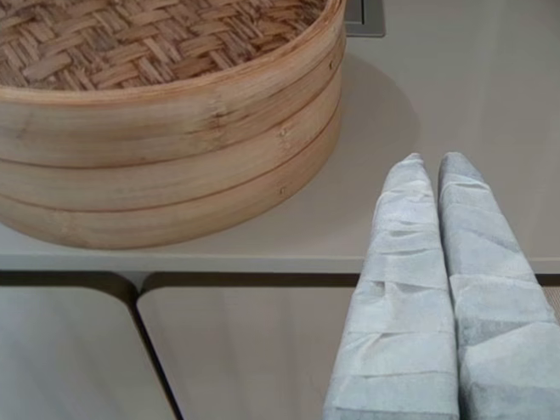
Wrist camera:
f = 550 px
| the surface at [6, 14] camera depth | 36.1 cm |
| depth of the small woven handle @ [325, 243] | No small woven handle visible |
| estimated depth of the lid @ [110, 9] | 35.7 cm |
